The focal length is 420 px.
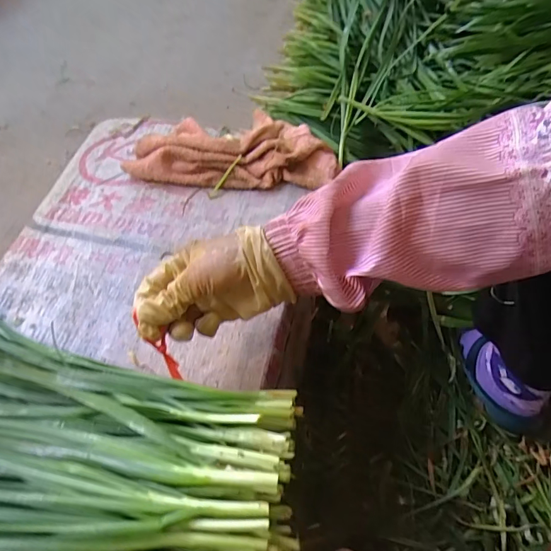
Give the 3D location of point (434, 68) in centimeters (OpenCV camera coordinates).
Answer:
(21.4, -28.0, 56.6)

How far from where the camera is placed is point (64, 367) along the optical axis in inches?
13.49

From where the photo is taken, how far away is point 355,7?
59.9 centimetres

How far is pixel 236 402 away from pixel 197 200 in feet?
0.865

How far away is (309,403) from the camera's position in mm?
600

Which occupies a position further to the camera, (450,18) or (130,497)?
(450,18)

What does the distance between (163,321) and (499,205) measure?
0.246 meters

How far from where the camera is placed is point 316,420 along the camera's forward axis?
23.31 inches

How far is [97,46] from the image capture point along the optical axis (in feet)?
3.404

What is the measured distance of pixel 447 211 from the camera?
27.7 centimetres

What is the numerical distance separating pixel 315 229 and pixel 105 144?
39.1 cm

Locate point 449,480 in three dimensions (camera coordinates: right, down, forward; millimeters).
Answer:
(221, 261, 532)

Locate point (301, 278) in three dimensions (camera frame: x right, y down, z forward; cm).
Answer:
(2.0, 0.3, 31.8)

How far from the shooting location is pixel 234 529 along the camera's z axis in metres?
0.233

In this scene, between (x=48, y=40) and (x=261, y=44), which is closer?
(x=48, y=40)

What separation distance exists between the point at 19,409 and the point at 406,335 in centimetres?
49.9

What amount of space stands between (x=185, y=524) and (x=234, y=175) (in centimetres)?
36.7

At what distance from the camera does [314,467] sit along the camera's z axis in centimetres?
56.7

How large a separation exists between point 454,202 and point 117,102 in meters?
0.939

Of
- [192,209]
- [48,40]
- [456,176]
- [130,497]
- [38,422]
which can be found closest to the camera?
[130,497]

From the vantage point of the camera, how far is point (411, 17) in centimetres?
59.7

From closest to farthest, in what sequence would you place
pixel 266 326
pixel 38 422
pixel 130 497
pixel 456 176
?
pixel 130 497
pixel 456 176
pixel 38 422
pixel 266 326

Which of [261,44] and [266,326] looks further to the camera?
[261,44]
